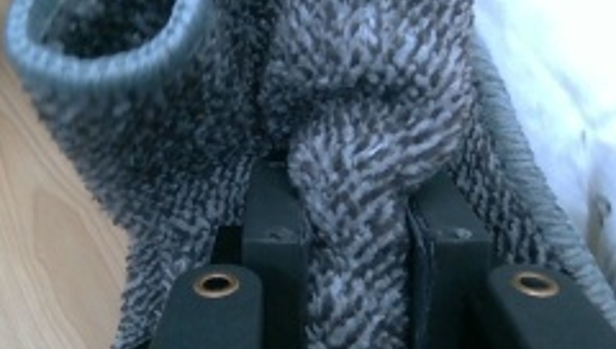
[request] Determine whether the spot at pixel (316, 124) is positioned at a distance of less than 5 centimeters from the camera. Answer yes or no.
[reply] no
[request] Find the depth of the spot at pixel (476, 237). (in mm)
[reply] 76
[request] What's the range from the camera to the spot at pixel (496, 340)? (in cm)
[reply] 6.7
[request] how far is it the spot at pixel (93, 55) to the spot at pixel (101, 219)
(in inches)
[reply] 6.3
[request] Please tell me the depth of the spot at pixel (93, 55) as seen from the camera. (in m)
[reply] 0.088
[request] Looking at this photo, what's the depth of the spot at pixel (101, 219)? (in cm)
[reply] 23.4
